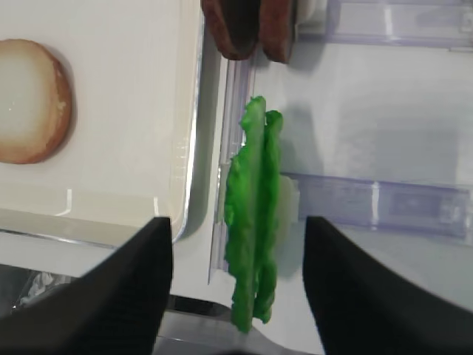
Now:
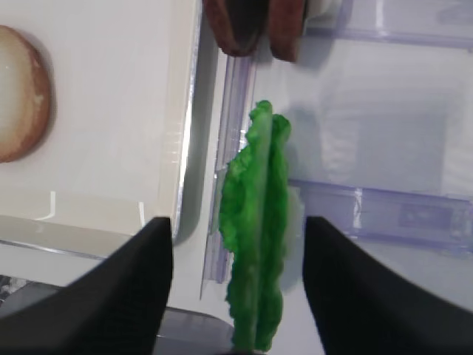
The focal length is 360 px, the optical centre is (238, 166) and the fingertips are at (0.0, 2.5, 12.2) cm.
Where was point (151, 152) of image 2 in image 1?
[161, 150]
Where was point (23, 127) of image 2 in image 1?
[48, 131]
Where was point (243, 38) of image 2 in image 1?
[241, 44]
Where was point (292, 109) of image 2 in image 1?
[289, 109]
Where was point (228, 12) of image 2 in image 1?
[224, 19]
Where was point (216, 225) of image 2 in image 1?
[221, 215]
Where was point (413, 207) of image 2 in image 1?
[404, 196]
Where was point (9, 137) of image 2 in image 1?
[36, 140]
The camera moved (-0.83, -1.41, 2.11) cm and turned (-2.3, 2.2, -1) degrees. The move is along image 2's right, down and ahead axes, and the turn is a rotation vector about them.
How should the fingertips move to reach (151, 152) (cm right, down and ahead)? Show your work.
In image 1: (161, 150)
Lens distortion: small
Without the rotation = (161, 150) rotated by (2.3, -2.2, 1) degrees = (147, 134)
Parallax in y = 134 - 152 = -18 px
Pixels from centre = 134 - 166 = -32 px
Depth = (focal length * move down - pixels from centre * move ahead) / parallax = (360 * (-1.41) - (-32) * 2.11) / (-18) = (-507.6 - (-67.52)) / (-18) = -440.08 / (-18) = 24.4 cm
Right of the camera = (x - centre x) * depth / focal length = (151 - 238) * 24.4 / 360 = -5.9 cm
Down from the camera = (y - centre y) * depth / focal length = (152 - 166) * 24.4 / 360 = -0.9 cm
Offset = (right, down, depth) - fingertips = (-5.9, -0.9, 24.4) - (0.0, 2.5, 12.2) = (-5.9, -3.4, 12.2) cm
Would the fingertips close on that exact spot? no
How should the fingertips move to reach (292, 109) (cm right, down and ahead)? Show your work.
In image 1: (289, 109)
Lens distortion: small
Without the rotation = (289, 109) rotated by (2.3, -2.2, 1) degrees = (276, 95)
Parallax in x = 276 - 292 = -16 px
Pixels from centre = 276 - 238 = 38 px
Depth = (focal length * move right - pixels from centre * move ahead) / parallax = (360 * (-0.83) - 38 * 2.11) / (-16) = (-298.8 - 80.18) / (-16) = -378.98 / (-16) = 23.7 cm
Right of the camera = (x - centre x) * depth / focal length = (292 - 238) * 23.7 / 360 = 3.6 cm
Down from the camera = (y - centre y) * depth / focal length = (109 - 166) * 23.7 / 360 = -3.8 cm
Offset = (right, down, depth) - fingertips = (3.6, -3.8, 23.7) - (0.0, 2.5, 12.2) = (3.6, -6.3, 11.5) cm
Would the fingertips close on that exact spot? no
